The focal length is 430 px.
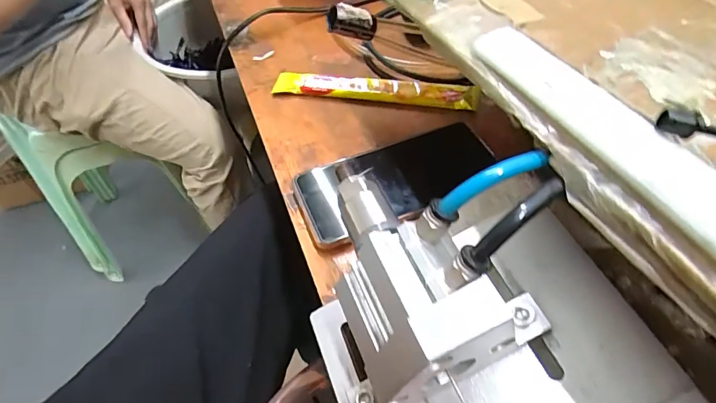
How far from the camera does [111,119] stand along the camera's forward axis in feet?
2.397

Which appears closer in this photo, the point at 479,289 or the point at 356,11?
the point at 479,289

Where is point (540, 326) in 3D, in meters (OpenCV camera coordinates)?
(0.089, 0.061, 0.208)

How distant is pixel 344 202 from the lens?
24.6 cm

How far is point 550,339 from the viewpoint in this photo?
21.6 cm

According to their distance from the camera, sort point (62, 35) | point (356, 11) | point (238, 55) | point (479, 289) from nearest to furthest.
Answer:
point (479, 289) < point (356, 11) < point (238, 55) < point (62, 35)

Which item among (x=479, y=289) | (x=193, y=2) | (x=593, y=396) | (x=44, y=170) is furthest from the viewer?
(x=193, y=2)

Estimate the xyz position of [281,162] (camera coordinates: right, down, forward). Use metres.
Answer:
(-0.068, -0.034, 0.378)

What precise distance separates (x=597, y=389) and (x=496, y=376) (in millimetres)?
45

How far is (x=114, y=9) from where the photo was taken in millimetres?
854

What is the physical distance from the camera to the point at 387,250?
0.201 metres

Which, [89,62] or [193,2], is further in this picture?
[193,2]

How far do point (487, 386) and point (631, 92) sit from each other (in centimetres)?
16.0

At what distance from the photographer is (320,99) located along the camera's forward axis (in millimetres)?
429

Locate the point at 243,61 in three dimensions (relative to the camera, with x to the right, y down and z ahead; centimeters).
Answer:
(-12.9, -15.8, 48.0)

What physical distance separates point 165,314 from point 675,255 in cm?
40.8

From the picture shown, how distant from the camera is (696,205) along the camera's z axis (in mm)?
149

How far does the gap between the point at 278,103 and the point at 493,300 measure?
0.325m

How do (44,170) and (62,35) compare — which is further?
(44,170)

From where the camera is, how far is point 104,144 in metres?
0.847

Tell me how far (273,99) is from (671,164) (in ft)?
1.162

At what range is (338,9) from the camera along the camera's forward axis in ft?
1.055

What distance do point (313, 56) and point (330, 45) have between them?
25 millimetres
